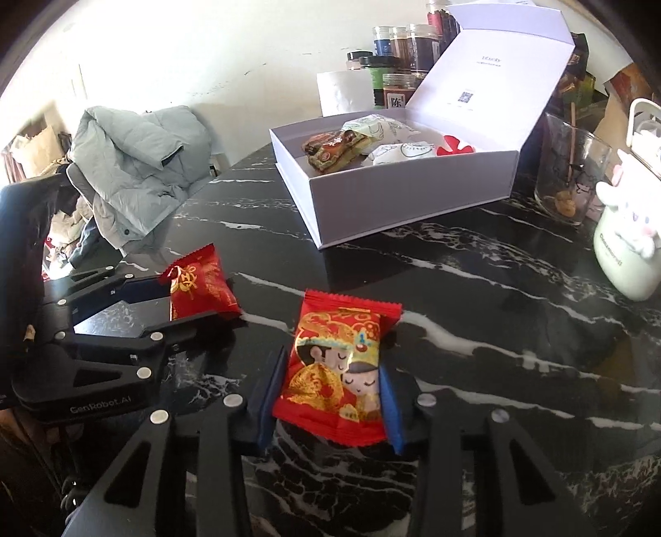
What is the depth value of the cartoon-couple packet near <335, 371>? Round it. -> The cartoon-couple packet near <335, 371> sits about 10 centimeters away.
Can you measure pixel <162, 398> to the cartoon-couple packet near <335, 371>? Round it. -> Roughly 12 centimeters in a straight line.
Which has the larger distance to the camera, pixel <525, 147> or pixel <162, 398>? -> The more distant is pixel <525, 147>.
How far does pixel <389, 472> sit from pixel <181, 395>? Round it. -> 12 centimeters or so.
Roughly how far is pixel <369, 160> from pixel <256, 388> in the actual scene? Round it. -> Best guess: 25 centimeters.
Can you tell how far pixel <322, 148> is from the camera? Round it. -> About 25 centimeters.
